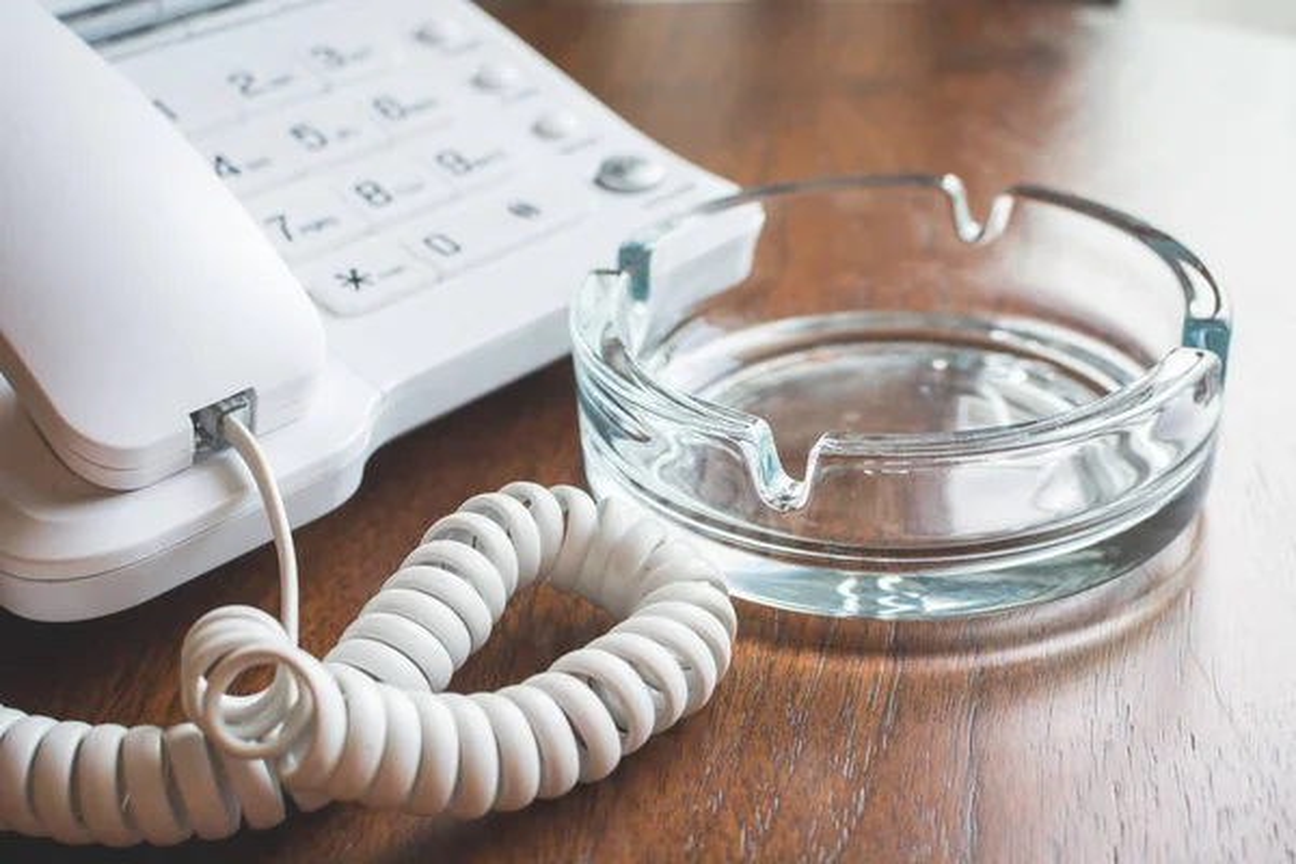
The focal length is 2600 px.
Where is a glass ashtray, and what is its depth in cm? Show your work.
Location: (903, 389)
Edge pixels: (579, 376), (1221, 402)
Apparent span = √((1221 − 579)² + (402 − 376)²) = 643 px
True span ≈ 11.0 cm
Depth = focal length × true span / apparent span = 2600 × 11.0 / 643 = 44.5 cm
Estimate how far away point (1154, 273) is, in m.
0.452
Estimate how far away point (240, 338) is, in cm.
38.4
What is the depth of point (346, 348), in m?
0.422
